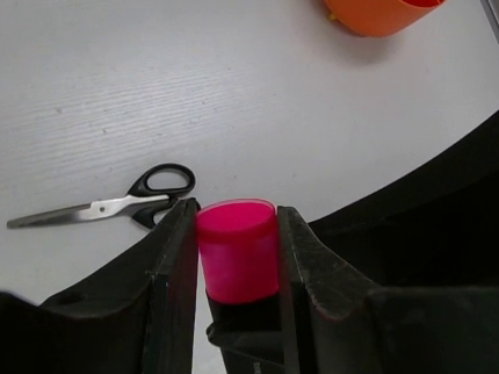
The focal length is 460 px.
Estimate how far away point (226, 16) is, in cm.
48.9
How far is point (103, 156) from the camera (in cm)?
39.8
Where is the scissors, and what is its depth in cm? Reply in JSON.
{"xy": [144, 200], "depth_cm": 40.1}
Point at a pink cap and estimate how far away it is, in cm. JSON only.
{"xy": [237, 229], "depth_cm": 13.6}
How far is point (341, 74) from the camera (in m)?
0.543
